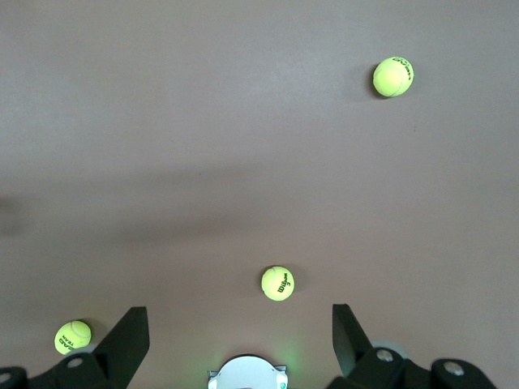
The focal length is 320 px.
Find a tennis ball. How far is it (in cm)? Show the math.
Pixel: (393, 74)
Opposite edges: (385, 60), (401, 93)
Span in the image = √((401 - 385)² + (93 - 60)²) = 37 px
Physical span ≈ 6.5 cm
Distance = focal length × physical span / span in the image = 320 × 6.5 / 37 = 56.2 cm
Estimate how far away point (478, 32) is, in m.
0.56
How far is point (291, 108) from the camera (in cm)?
59.2
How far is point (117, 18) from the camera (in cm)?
54.7
